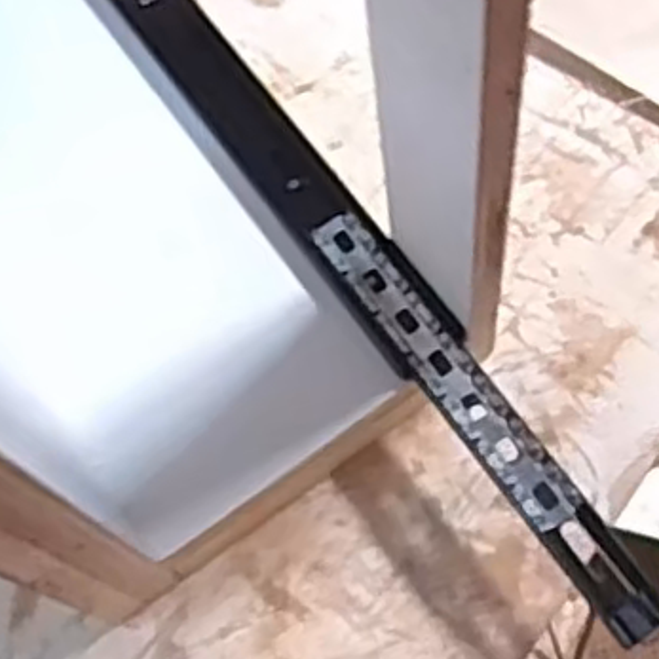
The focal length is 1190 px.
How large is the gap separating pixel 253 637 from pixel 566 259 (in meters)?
0.239

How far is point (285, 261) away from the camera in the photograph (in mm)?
560

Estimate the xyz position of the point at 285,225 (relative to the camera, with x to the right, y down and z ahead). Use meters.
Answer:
(-0.020, -0.049, 0.561)

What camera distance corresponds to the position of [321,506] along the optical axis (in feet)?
1.885

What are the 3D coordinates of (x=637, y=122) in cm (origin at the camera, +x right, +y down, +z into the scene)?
(16.6, -11.1, 62.3)

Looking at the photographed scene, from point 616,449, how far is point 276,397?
6.51 inches

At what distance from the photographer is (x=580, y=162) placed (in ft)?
2.034

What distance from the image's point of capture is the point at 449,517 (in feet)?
1.849

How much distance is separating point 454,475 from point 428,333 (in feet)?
0.254

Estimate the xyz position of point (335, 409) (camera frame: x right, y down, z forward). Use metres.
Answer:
(0.003, 0.036, 0.539)

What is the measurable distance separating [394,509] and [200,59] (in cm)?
24.2

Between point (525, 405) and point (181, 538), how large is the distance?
175 millimetres

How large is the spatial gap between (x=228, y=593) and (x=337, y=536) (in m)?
0.056

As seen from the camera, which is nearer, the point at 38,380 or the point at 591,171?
the point at 38,380

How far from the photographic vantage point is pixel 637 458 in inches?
22.34

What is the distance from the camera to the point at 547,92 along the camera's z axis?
63.5 cm

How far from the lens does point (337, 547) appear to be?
1.854 feet

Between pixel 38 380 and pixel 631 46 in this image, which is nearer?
pixel 38 380

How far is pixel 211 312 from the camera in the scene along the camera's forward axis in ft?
1.832

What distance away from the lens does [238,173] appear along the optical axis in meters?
0.573

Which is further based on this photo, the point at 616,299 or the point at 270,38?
the point at 270,38
